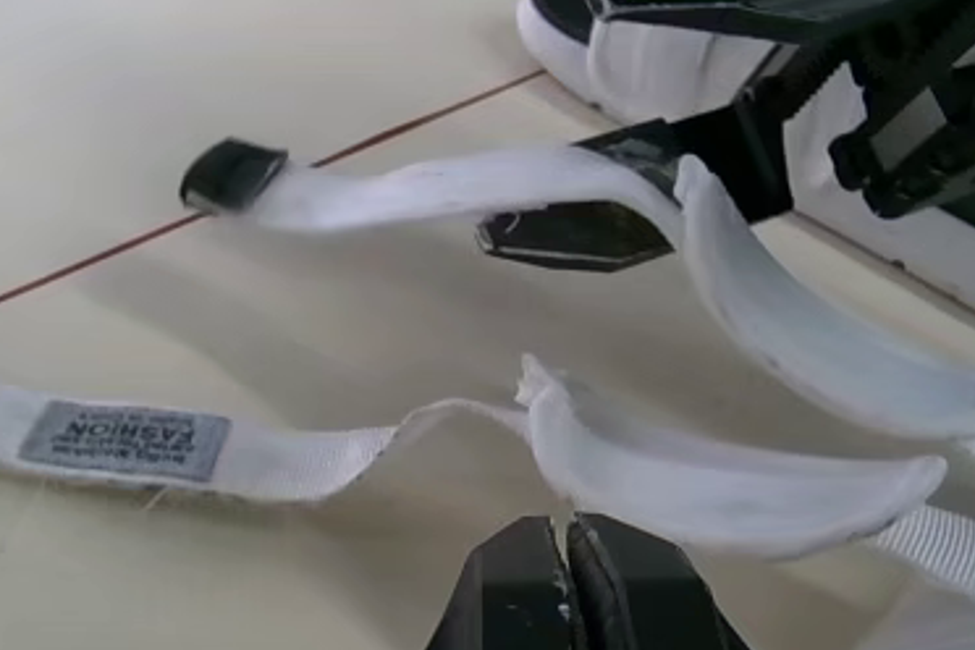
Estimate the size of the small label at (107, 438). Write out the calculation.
True size: about 3.5 cm
Edges: (32, 430), (217, 450)
Apparent size = sqrt((217 - 32)^2 + (450 - 430)^2) = 186 px
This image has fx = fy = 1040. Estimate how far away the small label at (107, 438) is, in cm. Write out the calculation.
Depth = focal length * true size / apparent size = 1040 * 3.5 / 186 = 19.6 cm
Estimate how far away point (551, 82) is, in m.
0.364
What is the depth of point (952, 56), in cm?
17.3
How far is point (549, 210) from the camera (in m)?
0.214
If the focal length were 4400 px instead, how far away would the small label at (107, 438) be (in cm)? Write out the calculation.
Depth = focal length * true size / apparent size = 4400 * 3.5 / 186 = 82.8 cm
